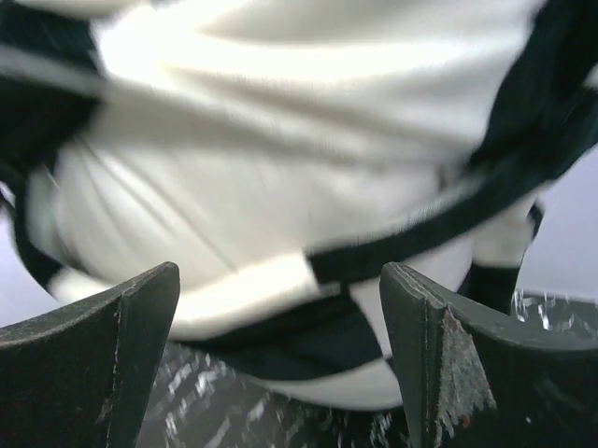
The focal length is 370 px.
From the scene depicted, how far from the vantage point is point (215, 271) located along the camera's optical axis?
20.4cm

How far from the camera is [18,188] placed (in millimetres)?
192

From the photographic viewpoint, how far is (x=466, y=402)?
0.08 metres

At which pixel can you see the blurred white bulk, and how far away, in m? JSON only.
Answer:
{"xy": [280, 159], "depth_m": 0.170}

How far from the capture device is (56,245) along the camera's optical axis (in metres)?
0.22

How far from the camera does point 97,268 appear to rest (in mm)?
218

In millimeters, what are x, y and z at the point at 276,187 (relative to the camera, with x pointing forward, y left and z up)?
(175, 11, 19)

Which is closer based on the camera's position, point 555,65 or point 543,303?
point 555,65

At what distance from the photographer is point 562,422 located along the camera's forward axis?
0.173ft

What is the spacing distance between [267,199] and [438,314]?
0.11 metres

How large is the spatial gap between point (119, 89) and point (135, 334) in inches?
4.36

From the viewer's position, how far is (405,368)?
0.376ft

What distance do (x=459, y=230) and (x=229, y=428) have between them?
526 millimetres

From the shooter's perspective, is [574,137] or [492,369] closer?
[492,369]

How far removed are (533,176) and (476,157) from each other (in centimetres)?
2.8

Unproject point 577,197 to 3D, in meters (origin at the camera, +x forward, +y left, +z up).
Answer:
(0.520, -0.398, 0.043)

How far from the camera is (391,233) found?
0.18 m

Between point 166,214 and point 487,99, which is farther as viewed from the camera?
point 166,214
